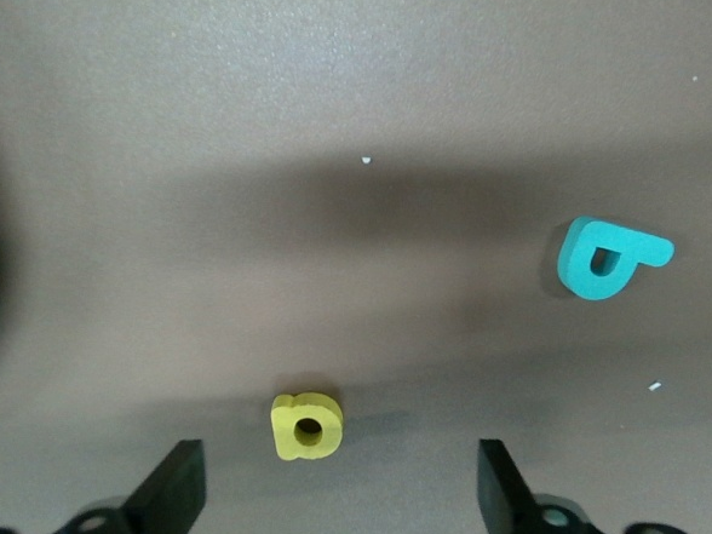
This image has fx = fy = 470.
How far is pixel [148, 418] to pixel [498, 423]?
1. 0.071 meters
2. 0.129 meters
2. 0.129 meters
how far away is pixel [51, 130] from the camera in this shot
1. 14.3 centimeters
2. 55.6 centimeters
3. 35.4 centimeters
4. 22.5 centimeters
1. 14.3 centimeters
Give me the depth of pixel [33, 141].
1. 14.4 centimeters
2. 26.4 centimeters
1. 14.4 centimeters
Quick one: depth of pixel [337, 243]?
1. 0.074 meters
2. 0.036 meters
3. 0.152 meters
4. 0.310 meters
3. 0.152 meters
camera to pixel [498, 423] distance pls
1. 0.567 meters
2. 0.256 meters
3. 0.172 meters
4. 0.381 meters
3. 0.172 meters
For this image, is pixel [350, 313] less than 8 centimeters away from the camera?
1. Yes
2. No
2. No
